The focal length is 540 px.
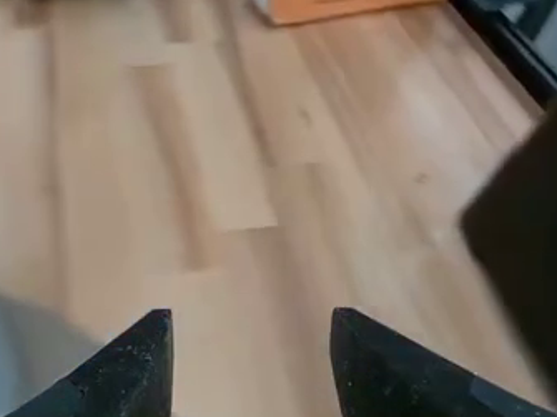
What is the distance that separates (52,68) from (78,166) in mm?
111

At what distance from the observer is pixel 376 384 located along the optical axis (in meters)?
0.085

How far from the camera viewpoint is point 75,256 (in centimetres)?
30.4

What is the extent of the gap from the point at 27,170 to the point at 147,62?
0.144 m

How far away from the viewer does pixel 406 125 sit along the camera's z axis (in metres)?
0.434

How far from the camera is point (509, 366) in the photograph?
310 millimetres

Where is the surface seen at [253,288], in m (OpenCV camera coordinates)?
(-0.015, 0.047, 0.313)

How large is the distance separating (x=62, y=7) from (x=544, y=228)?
0.413 metres

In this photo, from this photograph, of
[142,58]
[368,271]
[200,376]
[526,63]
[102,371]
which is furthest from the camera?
[526,63]

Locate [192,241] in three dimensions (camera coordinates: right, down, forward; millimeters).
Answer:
(-54, 21, 327)

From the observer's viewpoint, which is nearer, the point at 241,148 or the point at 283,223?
the point at 283,223

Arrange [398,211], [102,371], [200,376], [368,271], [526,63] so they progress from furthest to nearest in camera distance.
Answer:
[526,63], [398,211], [368,271], [200,376], [102,371]

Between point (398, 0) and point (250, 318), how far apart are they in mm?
371

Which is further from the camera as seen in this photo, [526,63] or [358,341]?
[526,63]

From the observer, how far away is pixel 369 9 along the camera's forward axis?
52.6cm

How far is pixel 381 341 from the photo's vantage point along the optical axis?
89mm

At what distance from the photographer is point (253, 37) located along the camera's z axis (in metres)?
0.479

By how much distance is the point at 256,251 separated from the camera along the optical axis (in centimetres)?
33.1

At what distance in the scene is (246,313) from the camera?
30.2 centimetres

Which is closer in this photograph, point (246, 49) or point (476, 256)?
point (476, 256)

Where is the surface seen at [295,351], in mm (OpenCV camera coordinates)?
(8, 78, 292)

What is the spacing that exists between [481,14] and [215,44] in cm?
25.2

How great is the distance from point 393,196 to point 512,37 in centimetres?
23.4
